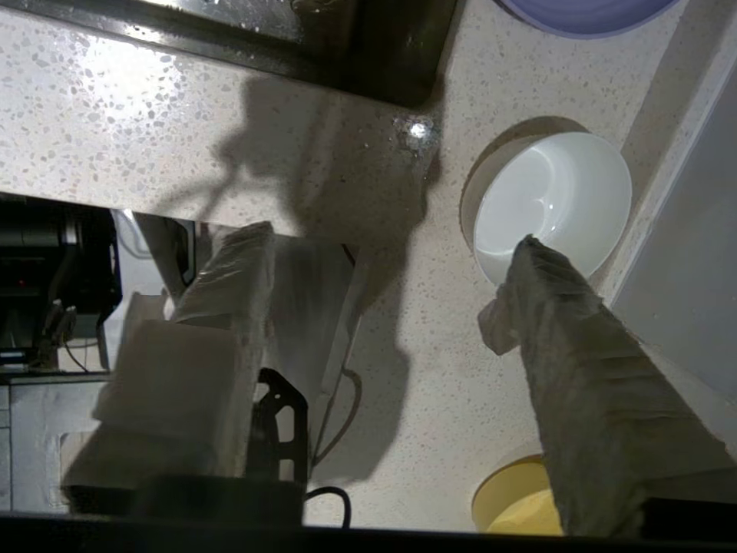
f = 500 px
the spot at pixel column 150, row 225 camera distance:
13 in
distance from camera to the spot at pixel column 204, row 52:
11 in
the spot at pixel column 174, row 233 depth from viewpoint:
13 in
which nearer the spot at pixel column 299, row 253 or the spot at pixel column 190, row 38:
The spot at pixel column 190, row 38
